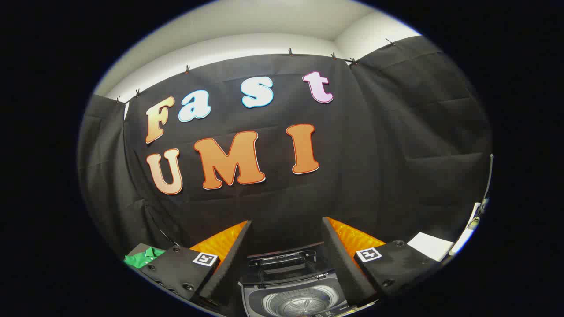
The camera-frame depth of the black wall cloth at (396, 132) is 790 mm.
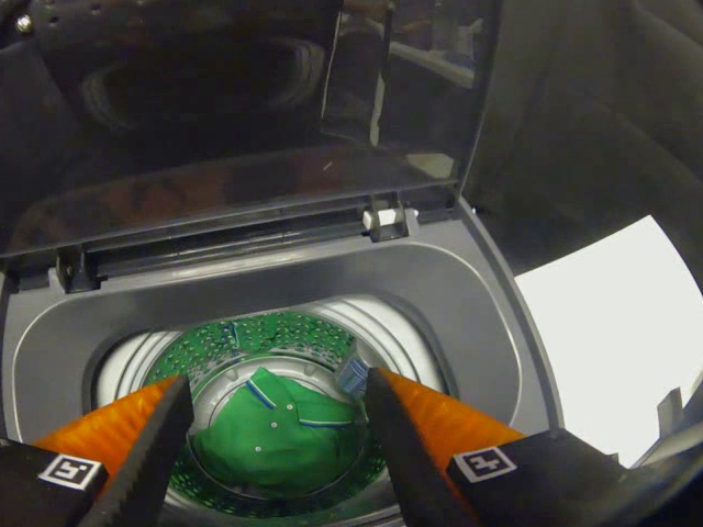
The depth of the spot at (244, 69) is 140 mm.
